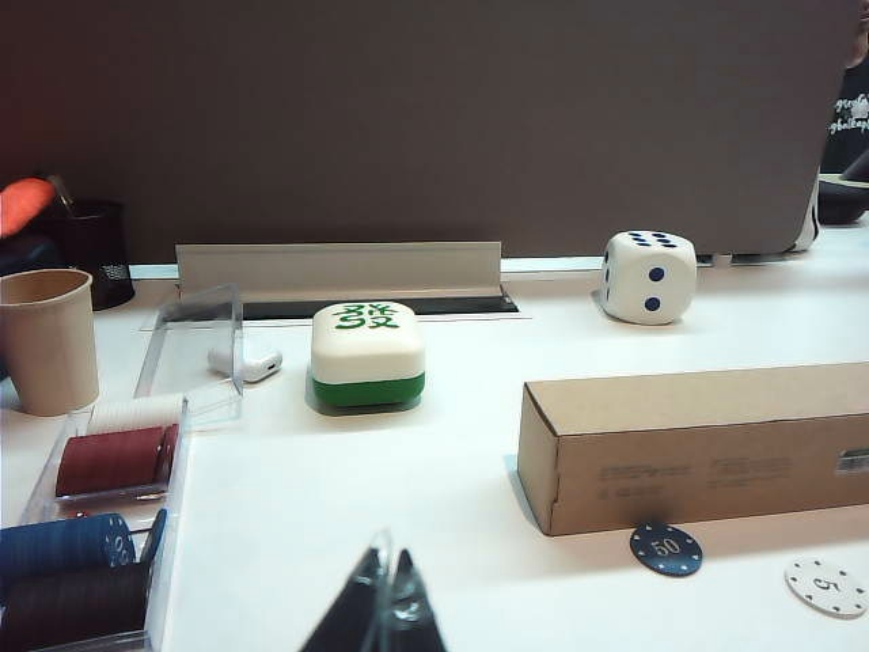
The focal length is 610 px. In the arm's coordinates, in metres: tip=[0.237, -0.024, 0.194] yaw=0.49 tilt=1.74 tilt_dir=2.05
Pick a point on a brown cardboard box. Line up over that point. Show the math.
Brown cardboard box: at (629, 451)
Going straight down, the gripper lands: below the picture
Gap right in the picture: about 0.108 m
Gap up in the picture: about 0.221 m
Picture right, in the arm's axes = (cos(yaw), sin(yaw)) = (cos(0.49), sin(0.49)) = (0.882, 0.471)
Picture up, in the arm's axes = (-sin(yaw), cos(yaw)) = (-0.471, 0.882)
Move = gap right * picture right + gap up * picture up = 0.108 * (0.882, 0.471) + 0.221 * (-0.471, 0.882) = (-0.009, 0.246) m
Goal = tip + move = (0.237, -0.024) + (-0.009, 0.246) = (0.228, 0.222) m
Distance to move = sqrt((-0.009)^2 + 0.246^2) = 0.246 m
Lined up to begin with (within 0.02 m)? 0.246 >= 0.02, so no
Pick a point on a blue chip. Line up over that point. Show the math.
Blue chip: at (668, 550)
Going straight down, the gripper lands: below the picture
Gap right in the picture: about 0.129 m
Gap up in the picture: about 0.206 m
Picture right, in the arm's axes = (cos(yaw), sin(yaw)) = (cos(0.49), sin(0.49)) = (0.882, 0.471)
Picture up, in the arm's axes = (-sin(yaw), cos(yaw)) = (-0.471, 0.882)
Move = gap right * picture right + gap up * picture up = 0.129 * (0.882, 0.471) + 0.206 * (-0.471, 0.882) = (0.017, 0.242) m
Goal = tip + move = (0.237, -0.024) + (0.017, 0.242) = (0.254, 0.218) m
Distance to move = sqrt(0.017^2 + 0.242^2) = 0.243 m
Lined up to begin with (within 0.02 m)? 0.243 >= 0.02, so no
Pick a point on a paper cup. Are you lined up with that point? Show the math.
Paper cup: at (46, 313)
Going straight down, the gripper lands: below the picture
Gap right in the picture: about -0.268 m
Gap up in the picture: about 0.331 m
Picture right, in the arm's axes = (cos(yaw), sin(yaw)) = (cos(0.49), sin(0.49)) = (0.882, 0.471)
Picture up, in the arm's axes = (-sin(yaw), cos(yaw)) = (-0.471, 0.882)
Move = gap right * picture right + gap up * picture up = -0.268 * (0.882, 0.471) + 0.331 * (-0.471, 0.882) = (-0.392, 0.166) m
Goal = tip + move = (0.237, -0.024) + (-0.392, 0.166) = (-0.155, 0.142) m
Distance to move = sqrt((-0.392)^2 + 0.166^2) = 0.426 m
Lined up (within 0.02 m)? 0.426 >= 0.02, so no
